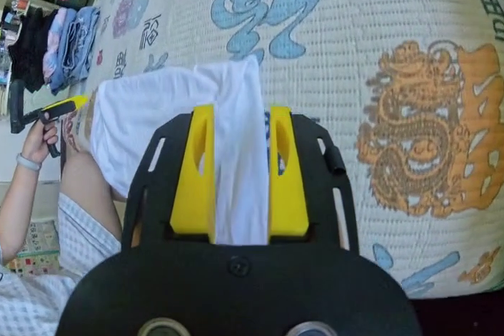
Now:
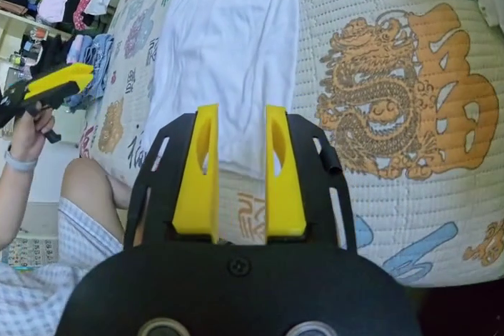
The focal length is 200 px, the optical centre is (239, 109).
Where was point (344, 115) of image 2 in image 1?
[385, 149]
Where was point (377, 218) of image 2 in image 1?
[399, 249]
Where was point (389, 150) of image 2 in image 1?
[421, 189]
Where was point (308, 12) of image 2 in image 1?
[354, 19]
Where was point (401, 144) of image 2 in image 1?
[432, 184]
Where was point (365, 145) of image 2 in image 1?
[400, 182]
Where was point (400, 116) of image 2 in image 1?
[437, 157]
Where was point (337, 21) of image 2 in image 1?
[387, 38]
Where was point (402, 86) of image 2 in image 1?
[444, 127]
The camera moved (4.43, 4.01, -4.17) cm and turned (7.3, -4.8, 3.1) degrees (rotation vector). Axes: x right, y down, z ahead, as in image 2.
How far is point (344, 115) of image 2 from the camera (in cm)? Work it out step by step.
Same point in image 1: (385, 149)
Lens distortion: too large to triangulate
Depth ≈ 17.2 cm
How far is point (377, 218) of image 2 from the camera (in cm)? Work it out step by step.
Same point in image 1: (399, 249)
Lens distortion: too large to triangulate
Depth ≈ 13.2 cm
